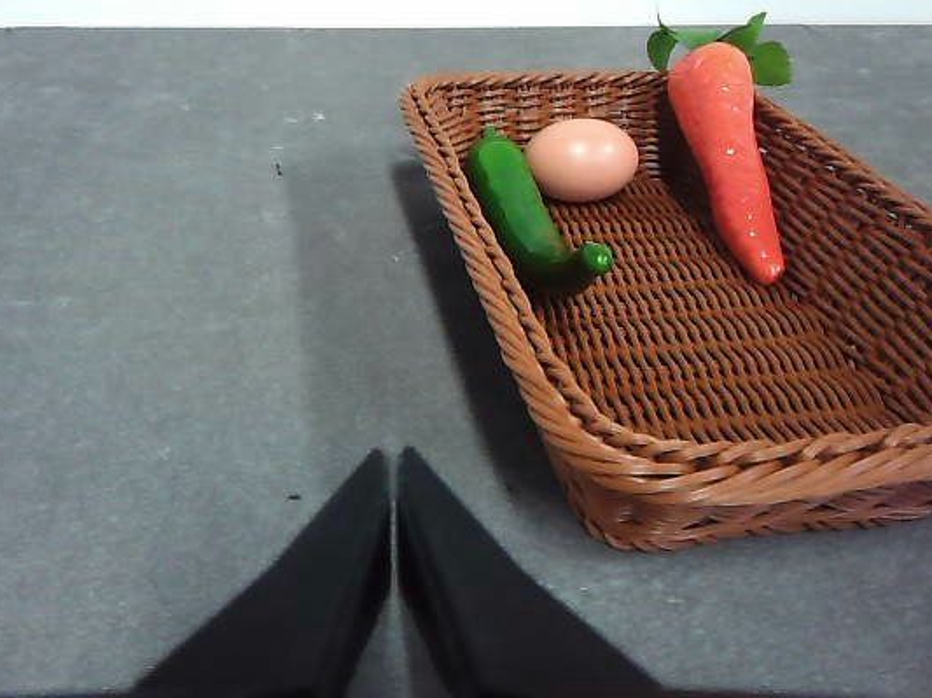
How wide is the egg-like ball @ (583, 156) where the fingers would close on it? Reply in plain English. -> 5.9 cm, roughly.
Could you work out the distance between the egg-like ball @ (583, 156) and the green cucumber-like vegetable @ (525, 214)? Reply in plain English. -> About 7.1 cm apart.
